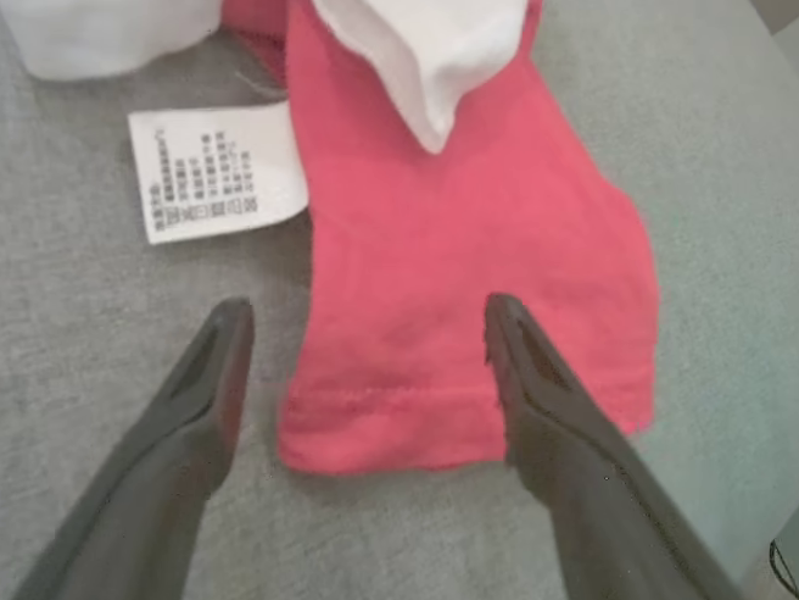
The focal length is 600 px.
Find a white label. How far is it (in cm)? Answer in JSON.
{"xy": [217, 161], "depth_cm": 13.0}
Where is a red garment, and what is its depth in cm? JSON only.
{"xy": [407, 222], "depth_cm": 13.8}
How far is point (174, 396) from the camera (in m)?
0.081
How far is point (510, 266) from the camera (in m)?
0.149
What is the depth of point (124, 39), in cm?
12.2
